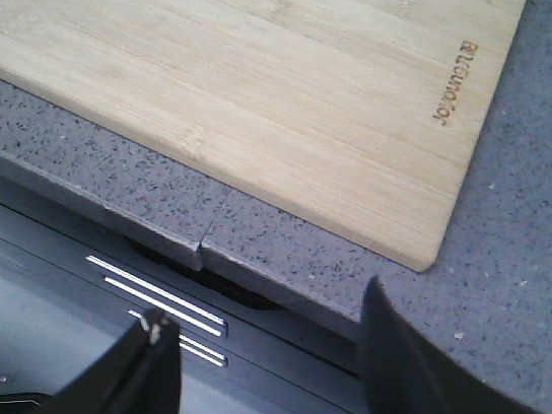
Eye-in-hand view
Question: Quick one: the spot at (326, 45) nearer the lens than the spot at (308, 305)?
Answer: No.

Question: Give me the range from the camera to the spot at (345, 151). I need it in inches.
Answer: 11.1 inches.

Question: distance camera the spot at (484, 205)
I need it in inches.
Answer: 11.5 inches.

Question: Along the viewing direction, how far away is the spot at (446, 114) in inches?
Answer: 11.7 inches.

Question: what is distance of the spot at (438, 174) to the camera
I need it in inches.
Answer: 11.0 inches.

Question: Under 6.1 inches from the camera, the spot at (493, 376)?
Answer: No.

